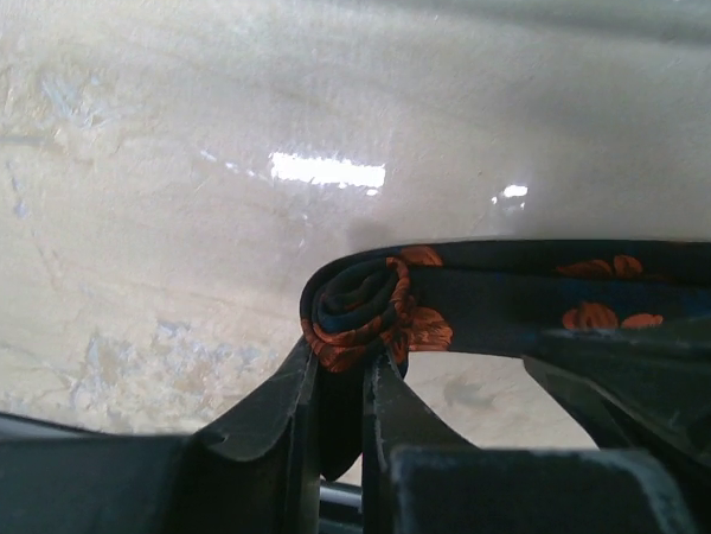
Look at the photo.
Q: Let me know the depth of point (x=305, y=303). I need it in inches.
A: 5.6 inches.
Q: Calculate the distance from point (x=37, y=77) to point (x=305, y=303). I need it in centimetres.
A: 13.8 centimetres.
